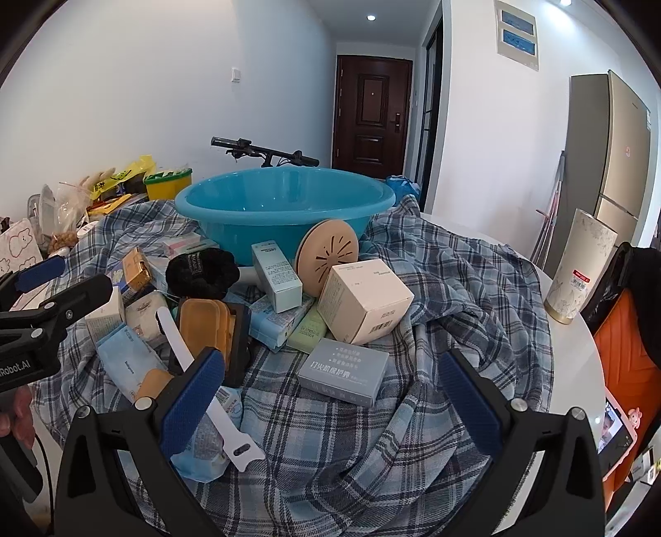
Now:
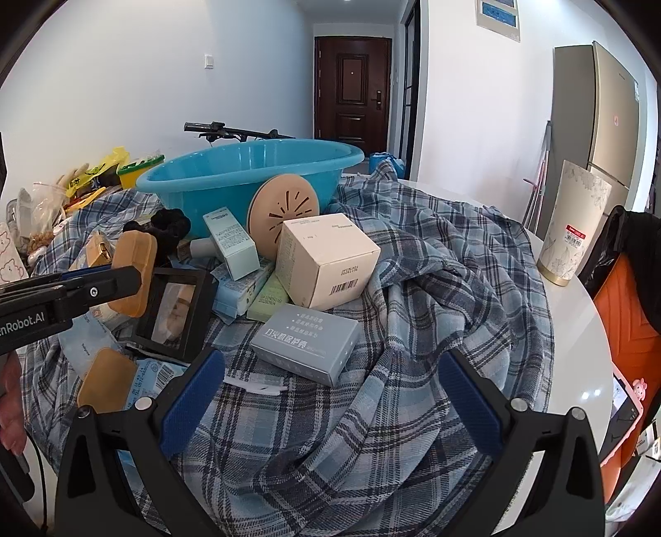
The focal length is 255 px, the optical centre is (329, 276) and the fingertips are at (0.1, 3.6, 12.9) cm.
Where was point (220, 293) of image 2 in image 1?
[266, 324]
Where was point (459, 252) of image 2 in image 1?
[476, 293]
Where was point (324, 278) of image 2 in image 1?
[368, 321]
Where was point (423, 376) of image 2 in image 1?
[443, 404]
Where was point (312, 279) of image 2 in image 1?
[358, 321]
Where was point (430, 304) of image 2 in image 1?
[450, 343]
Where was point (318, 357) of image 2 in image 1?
[361, 385]
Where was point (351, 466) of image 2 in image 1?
[385, 476]
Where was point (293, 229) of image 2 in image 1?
[342, 275]
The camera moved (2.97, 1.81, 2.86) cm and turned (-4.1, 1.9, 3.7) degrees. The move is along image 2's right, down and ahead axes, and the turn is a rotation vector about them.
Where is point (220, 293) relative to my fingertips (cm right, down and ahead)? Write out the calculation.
In image 1: (266, 324)
Lens distortion: too large to triangulate
Estimated depth ≈ 19.4 cm
Right of the camera ≈ -8.9 cm
Down from the camera ≈ 1.4 cm
Offset = (right, down, depth) - fingertips = (-8.9, 1.4, 19.4) - (0.1, 3.6, 12.9) = (-9.0, -2.2, 6.5) cm
Would the fingertips close on that exact spot? no
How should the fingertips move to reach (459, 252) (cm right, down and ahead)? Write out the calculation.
In image 1: (476, 293)
Lens distortion: too large to triangulate
Estimated depth ≈ 27.2 cm
Right of the camera ≈ 15.4 cm
Down from the camera ≈ -2.8 cm
Offset = (right, down, depth) - fingertips = (15.4, -2.8, 27.2) - (0.1, 3.6, 12.9) = (15.3, -6.4, 14.3) cm
Would the fingertips close on that exact spot? no
